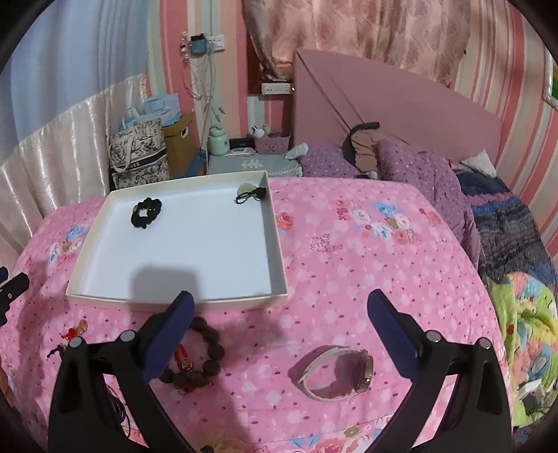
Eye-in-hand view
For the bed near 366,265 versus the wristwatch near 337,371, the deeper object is the bed.
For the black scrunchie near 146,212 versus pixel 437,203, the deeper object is pixel 437,203.
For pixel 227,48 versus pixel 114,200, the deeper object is pixel 227,48.
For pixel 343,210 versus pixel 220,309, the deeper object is pixel 343,210.
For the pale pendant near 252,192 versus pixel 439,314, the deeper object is the pale pendant near 252,192.
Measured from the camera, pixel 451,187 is 73.6 cm away.
